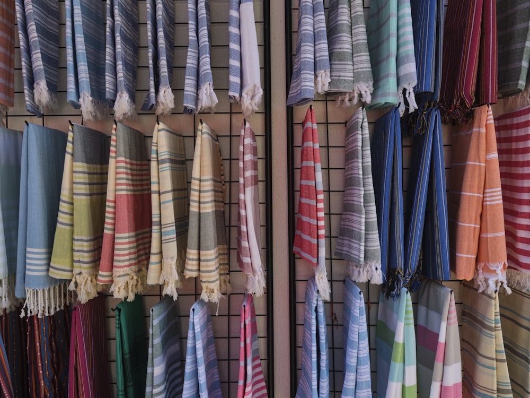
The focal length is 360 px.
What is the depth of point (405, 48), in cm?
102.8
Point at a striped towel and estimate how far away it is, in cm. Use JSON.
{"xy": [311, 205], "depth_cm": 105.1}
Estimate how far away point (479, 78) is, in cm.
107.7
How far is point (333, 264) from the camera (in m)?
1.33
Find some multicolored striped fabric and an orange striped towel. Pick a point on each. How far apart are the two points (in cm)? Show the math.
Multicolored striped fabric: pixel (208, 218), depth: about 99.5 cm
Orange striped towel: pixel (477, 205), depth: about 107.6 cm
Gap across the image: about 79.9 cm
Depth gap = 107.6 - 99.5 = 8.1 cm
Total distance = sqrt(gap across the image^2 + depth gap^2) = sqrt(79.9^2 + 8.1^2) = 80.3 cm
